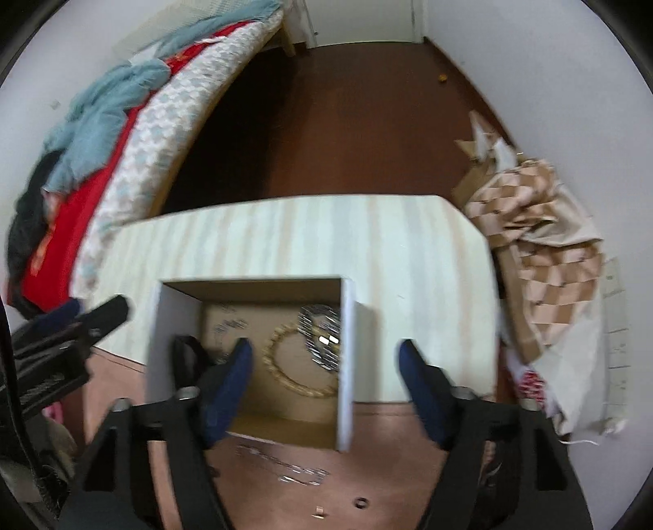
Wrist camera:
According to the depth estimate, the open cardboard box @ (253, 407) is 21.9 centimeters from the camera.
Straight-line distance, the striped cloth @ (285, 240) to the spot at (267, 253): 2.5 centimeters.
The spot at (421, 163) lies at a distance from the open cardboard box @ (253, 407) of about 91.4 centimeters.
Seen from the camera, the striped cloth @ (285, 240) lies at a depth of 27.3 centimeters.
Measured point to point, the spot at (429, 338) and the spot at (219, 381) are 18.7 centimeters apart.
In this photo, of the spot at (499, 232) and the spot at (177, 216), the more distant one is the spot at (499, 232).
